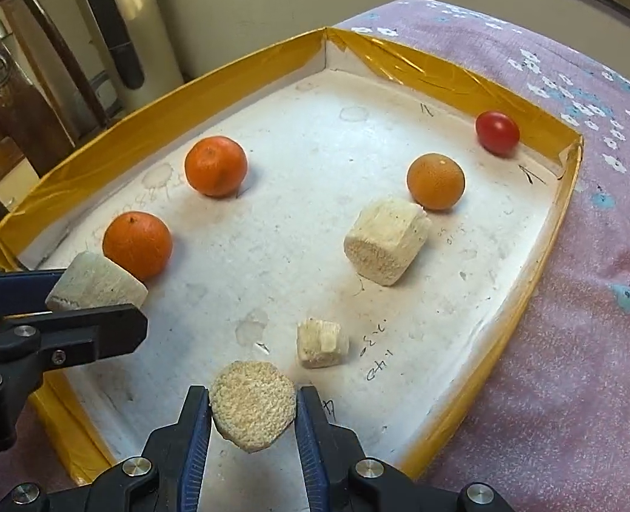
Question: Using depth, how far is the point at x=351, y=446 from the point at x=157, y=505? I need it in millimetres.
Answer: Just about 51 mm.

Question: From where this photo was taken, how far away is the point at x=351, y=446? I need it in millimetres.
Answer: Roughly 88 mm.

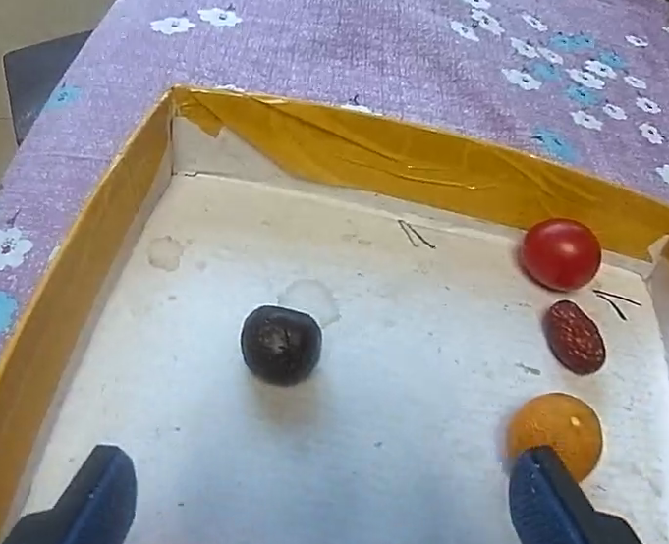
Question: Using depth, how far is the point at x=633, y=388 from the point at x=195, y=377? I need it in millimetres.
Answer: Just about 166 mm.

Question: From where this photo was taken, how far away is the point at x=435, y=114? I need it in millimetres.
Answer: Roughly 314 mm.

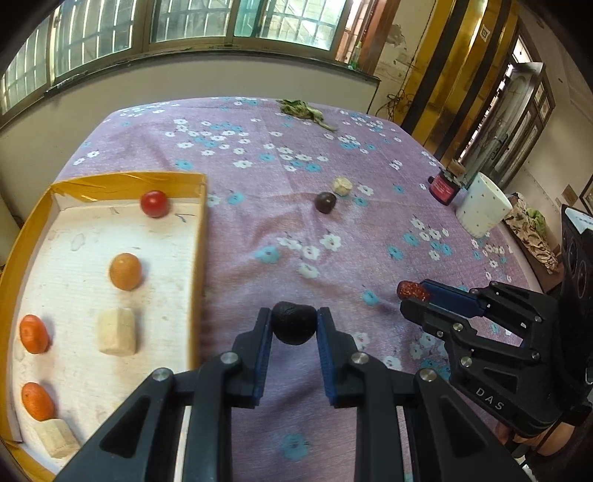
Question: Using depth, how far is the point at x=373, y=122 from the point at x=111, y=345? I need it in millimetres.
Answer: Just about 760 mm.

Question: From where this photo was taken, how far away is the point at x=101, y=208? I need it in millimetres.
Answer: Roughly 199 mm.

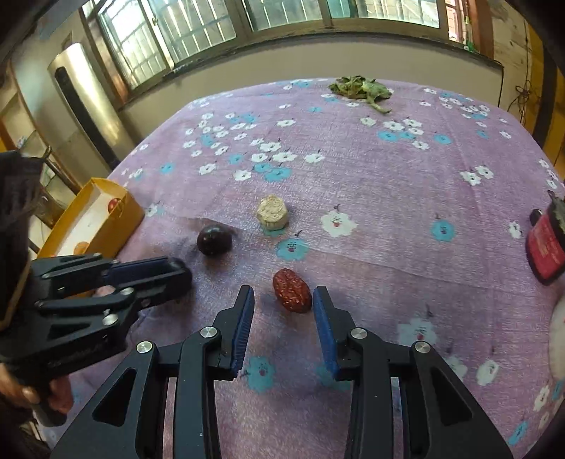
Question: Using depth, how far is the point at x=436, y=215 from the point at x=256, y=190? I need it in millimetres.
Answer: Just about 164 mm.

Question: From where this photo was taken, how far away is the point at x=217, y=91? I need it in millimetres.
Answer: Roughly 1095 mm.

